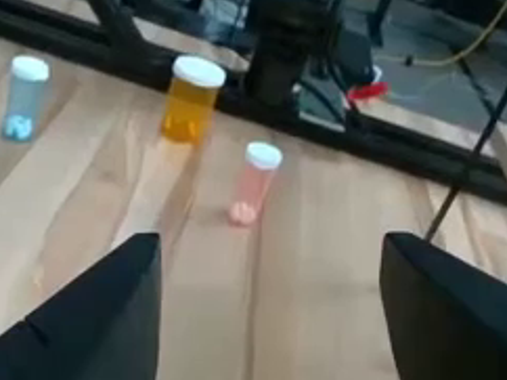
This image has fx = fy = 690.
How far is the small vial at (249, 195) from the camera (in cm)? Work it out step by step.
Physical size ≈ 6.6 cm
Edge pixels: (240, 226), (267, 144)
Size in the image = √((267 − 240)² + (226 − 144)²) = 86 px
Distance from the camera = focal length × physical size / size in the image = 690 × 6.6 / 86 = 53.0 cm
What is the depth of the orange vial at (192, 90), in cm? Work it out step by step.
Physical size ≈ 7.6 cm
Edge pixels: (176, 141), (203, 59)
Size in the image = √((203 − 176)² + (141 − 59)²) = 86 px
Distance from the camera = focal length × physical size / size in the image = 690 × 7.6 / 86 = 61.0 cm
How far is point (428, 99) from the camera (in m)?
3.29
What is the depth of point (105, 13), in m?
0.68
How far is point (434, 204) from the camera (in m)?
0.66
